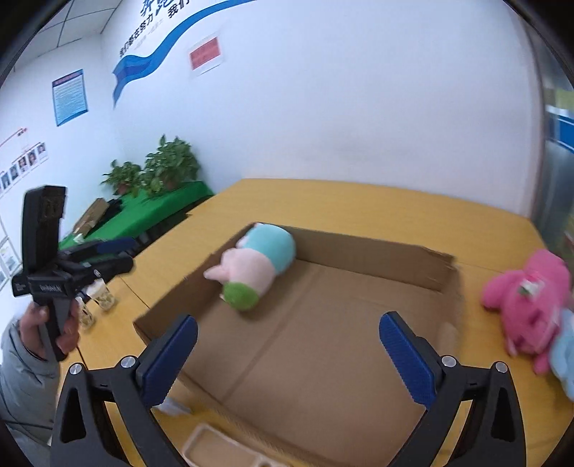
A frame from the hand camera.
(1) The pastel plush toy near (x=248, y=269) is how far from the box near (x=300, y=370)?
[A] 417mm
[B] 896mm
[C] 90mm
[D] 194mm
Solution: [D] 194mm
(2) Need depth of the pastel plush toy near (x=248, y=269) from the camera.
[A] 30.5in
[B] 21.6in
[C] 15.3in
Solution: [C] 15.3in
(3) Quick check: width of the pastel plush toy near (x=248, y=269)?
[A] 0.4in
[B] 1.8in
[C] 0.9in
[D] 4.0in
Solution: [D] 4.0in
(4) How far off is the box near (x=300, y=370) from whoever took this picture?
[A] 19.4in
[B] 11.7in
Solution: [B] 11.7in
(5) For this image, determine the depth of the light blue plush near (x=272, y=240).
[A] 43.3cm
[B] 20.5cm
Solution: [A] 43.3cm
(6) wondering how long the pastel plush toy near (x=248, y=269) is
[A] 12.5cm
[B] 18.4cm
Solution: [B] 18.4cm
